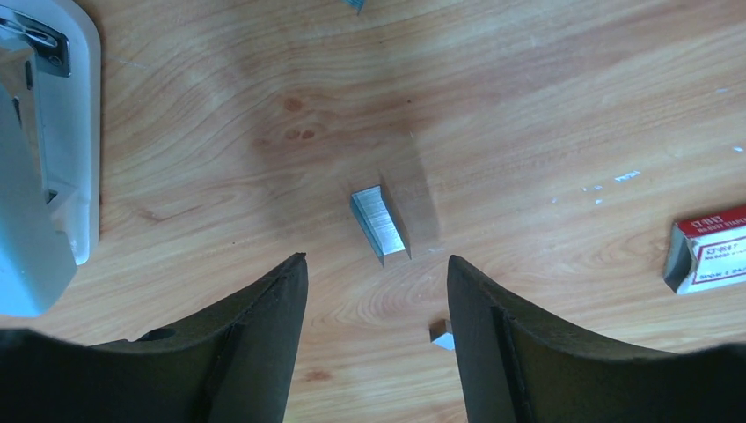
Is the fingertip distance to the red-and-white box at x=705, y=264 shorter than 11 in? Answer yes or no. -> Yes
